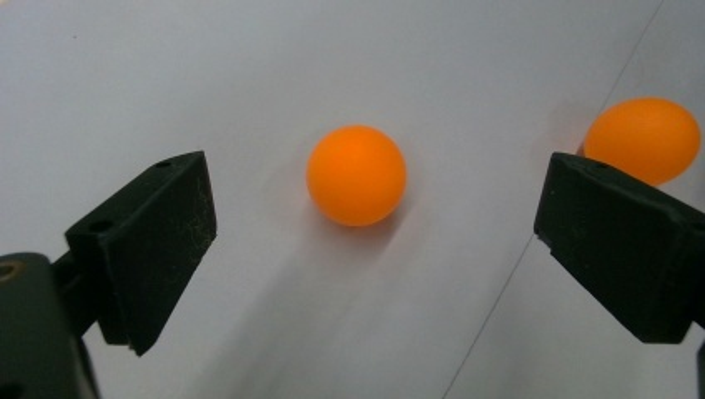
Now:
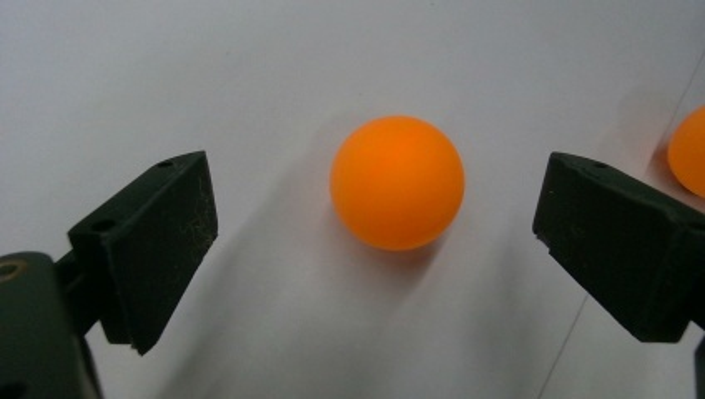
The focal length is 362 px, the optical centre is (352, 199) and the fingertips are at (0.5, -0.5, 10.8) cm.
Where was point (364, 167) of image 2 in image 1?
[330, 163]
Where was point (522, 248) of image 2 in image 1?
[466, 227]
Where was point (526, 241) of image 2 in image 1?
[469, 222]
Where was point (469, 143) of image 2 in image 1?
[424, 148]
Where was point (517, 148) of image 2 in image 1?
[463, 150]
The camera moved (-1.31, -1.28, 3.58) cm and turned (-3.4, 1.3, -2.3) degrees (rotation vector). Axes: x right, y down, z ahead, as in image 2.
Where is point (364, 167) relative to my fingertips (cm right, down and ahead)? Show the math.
Match in image 1: (330, 163)
Lens distortion: small
Without the rotation = (330, 163) rotated by (3.4, -1.3, 2.3) degrees = (323, 140)
Disparity in x = 323 - 364 = -41 px
Pixels from centre = 323 - 352 = -29 px
Depth = (focal length * move right - pixels from centre * move ahead) / disparity = (362 * (-1.31) - (-29) * 3.58) / (-41) = (-474.22 - (-103.82)) / (-41) = -370.4 / (-41) = 9.0 cm
Right of the camera = (x - centre x) * depth / focal length = (364 - 352) * 9.0 / 362 = 0.3 cm
Down from the camera = (y - centre y) * depth / focal length = (167 - 199) * 9.0 / 362 = -0.8 cm
Offset = (right, down, depth) - fingertips = (0.3, -0.8, 9.0) - (0.5, -0.5, 10.8) = (-0.2, -0.3, -1.8) cm
Between the fingers? yes
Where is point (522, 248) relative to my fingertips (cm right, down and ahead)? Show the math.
Match in image 1: (466, 227)
Lens distortion: small
Without the rotation = (466, 227) rotated by (3.4, -1.3, 2.3) degrees = (456, 210)
Disparity in x = 456 - 522 = -66 px
Pixels from centre = 456 - 352 = 104 px
Depth = (focal length * move right - pixels from centre * move ahead) / disparity = (362 * (-1.31) - 104 * 3.58) / (-66) = (-474.22 - 372.32) / (-66) = -846.54 / (-66) = 12.8 cm
Right of the camera = (x - centre x) * depth / focal length = (522 - 352) * 12.8 / 362 = 6.0 cm
Down from the camera = (y - centre y) * depth / focal length = (248 - 199) * 12.8 / 362 = 1.7 cm
Offset = (right, down, depth) - fingertips = (6.0, 1.7, 12.8) - (0.5, -0.5, 10.8) = (5.5, 2.2, 2.0) cm
Between the fingers? no
